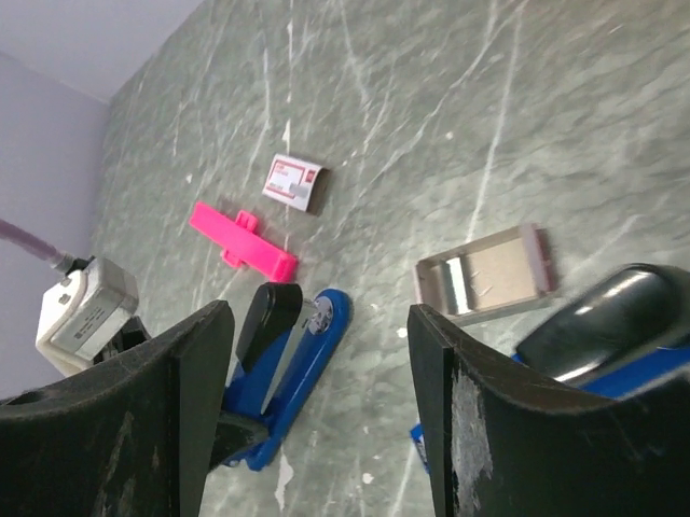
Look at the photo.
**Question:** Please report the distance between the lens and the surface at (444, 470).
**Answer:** 0.101 m

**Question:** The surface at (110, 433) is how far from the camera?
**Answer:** 0.070 m

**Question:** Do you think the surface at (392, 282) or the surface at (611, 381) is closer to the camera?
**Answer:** the surface at (611, 381)

